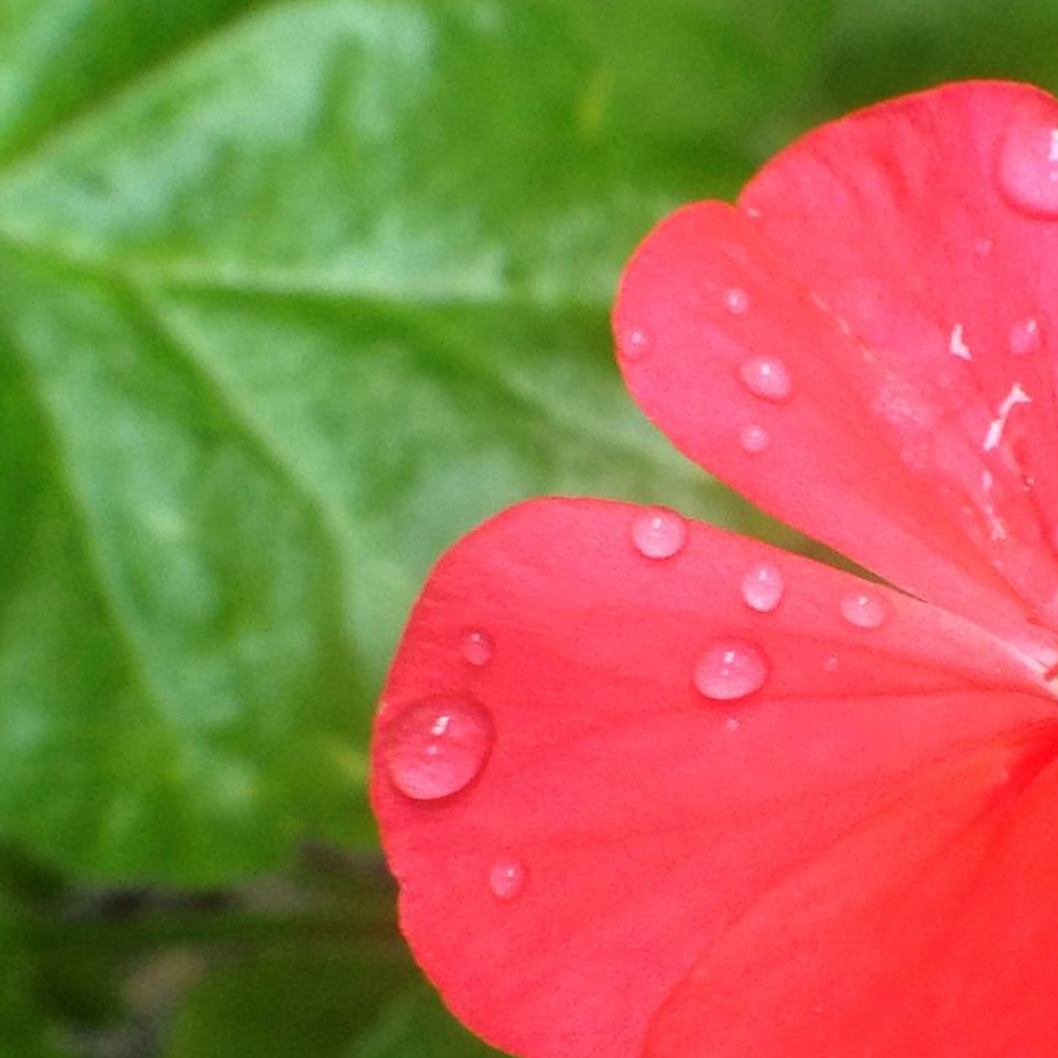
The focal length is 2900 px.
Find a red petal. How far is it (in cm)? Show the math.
Position in the image: (646, 759)
Endpoints: (405, 888), (926, 608)
Size in pixels = sqrt((926 - 405)**2 + (888 - 608)**2) = 591 px
True size ~ 1.7 cm
Distance = focal length * true size / size in pixels = 2900 * 1.7 / 591 = 8.3 cm
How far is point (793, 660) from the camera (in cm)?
8.6
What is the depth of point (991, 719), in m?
0.087
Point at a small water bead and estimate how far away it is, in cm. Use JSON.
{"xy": [1051, 165], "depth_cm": 8.9}
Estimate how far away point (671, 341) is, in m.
0.089
